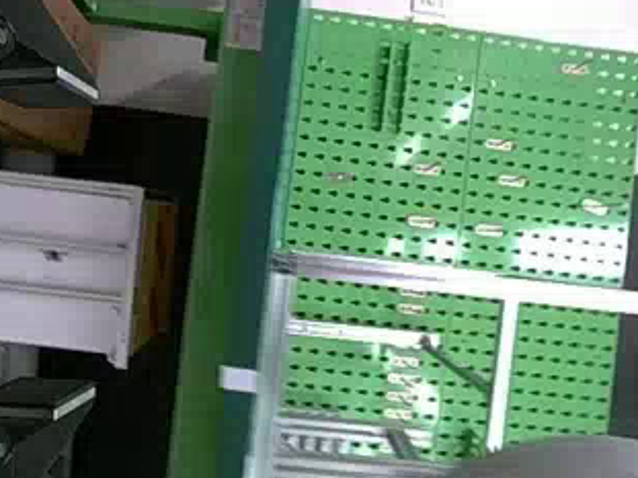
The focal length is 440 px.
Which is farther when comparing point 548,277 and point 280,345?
point 548,277

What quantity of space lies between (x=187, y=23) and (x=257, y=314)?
0.982 meters

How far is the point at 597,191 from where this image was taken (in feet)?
4.348

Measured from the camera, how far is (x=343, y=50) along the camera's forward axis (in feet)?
4.170

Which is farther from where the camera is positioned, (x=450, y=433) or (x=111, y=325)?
(x=450, y=433)

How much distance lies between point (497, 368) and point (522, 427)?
0.616 metres

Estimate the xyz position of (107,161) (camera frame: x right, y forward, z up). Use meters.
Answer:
(-0.615, 1.254, 0.226)

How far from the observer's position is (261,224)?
37.5 centimetres

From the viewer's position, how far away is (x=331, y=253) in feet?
4.111

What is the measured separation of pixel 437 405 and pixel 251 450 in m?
1.010

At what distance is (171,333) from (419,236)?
0.757 meters

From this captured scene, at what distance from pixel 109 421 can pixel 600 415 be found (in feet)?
4.617

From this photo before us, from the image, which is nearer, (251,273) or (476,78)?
(251,273)

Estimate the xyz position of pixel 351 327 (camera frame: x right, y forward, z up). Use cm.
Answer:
(8.9, 122.6, -24.4)

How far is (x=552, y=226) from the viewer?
1.312 m

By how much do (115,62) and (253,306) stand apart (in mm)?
1277

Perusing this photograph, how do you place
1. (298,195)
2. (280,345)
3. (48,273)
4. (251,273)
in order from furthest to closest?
(298,195), (48,273), (280,345), (251,273)

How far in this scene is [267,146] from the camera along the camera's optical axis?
0.378m

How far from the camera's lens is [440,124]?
129.0 cm

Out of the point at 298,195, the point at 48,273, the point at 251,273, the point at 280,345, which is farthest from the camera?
the point at 298,195

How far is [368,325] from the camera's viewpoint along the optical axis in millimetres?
1259

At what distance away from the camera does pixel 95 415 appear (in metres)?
1.208

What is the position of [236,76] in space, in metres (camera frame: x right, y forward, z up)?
(-0.094, 0.501, 0.185)
